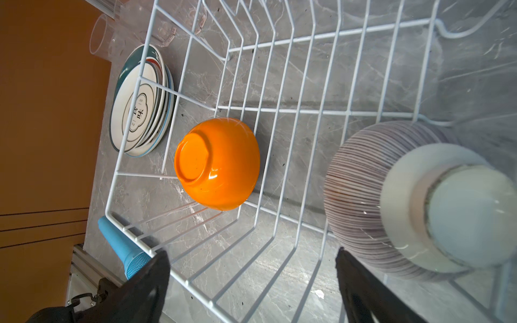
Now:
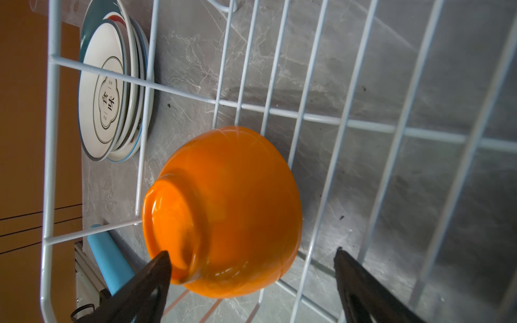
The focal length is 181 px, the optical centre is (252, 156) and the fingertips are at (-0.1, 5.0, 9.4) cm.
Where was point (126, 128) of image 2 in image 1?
[151, 130]
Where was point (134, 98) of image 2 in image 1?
[161, 108]
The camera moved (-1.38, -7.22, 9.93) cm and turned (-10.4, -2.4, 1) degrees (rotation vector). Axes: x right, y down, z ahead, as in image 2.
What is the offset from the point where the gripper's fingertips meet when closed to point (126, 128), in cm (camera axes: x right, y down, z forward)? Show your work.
Match in image 1: (151, 130)
Lens distortion: small
Without the rotation = (151, 130) rotated by (10.4, 2.4, -1) degrees = (156, 98)
Parallax in x = 156 - 126 = 30 px
Pixels from centre = 156 - 252 = -96 px
Depth = (focal length * move right - pixels from centre * move ahead) / parallax = (181 * (-1.38) - (-96) * 9.93) / 30 = (-249.78 - (-953.28)) / 30 = 703.5 / 30 = 23.4 cm
Right of the camera ≈ -16.2 cm
Down from the camera ≈ -3.4 cm
Offset = (right, down, depth) - fingertips = (-16.2, -3.4, 23.4) - (-0.1, 5.0, 9.4) = (-16.1, -8.4, 14.0) cm
Between the fingers? no
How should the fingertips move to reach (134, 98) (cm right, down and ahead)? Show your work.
Match in image 1: (161, 108)
Lens distortion: small
Without the rotation = (161, 108) rotated by (10.4, 2.4, -1) degrees = (163, 74)
Parallax in x = 163 - 134 = 29 px
Pixels from centre = 163 - 252 = -89 px
Depth = (focal length * move right - pixels from centre * move ahead) / parallax = (181 * (-1.38) - (-89) * 9.93) / 29 = (-249.78 - (-883.77)) / 29 = 633.99 / 29 = 21.9 cm
Right of the camera ≈ -14.2 cm
Down from the camera ≈ -6.5 cm
Offset = (right, down, depth) - fingertips = (-14.2, -6.5, 21.9) - (-0.1, 5.0, 9.4) = (-14.1, -11.5, 12.5) cm
Between the fingers? no
